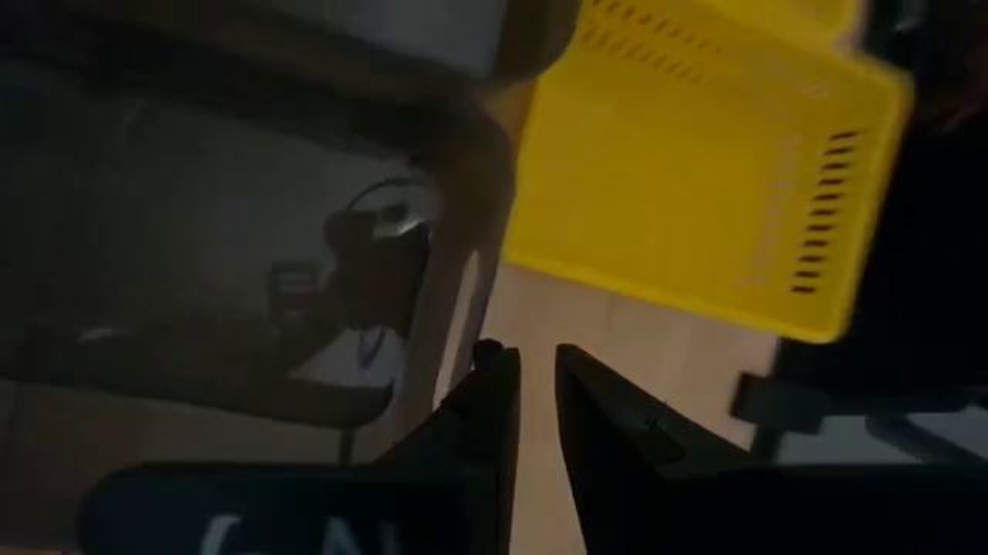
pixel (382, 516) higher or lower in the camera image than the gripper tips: Lower.
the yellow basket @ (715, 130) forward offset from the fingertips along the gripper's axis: 17 centimeters.
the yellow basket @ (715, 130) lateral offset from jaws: 10 centimeters to the right.
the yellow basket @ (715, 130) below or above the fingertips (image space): Above.
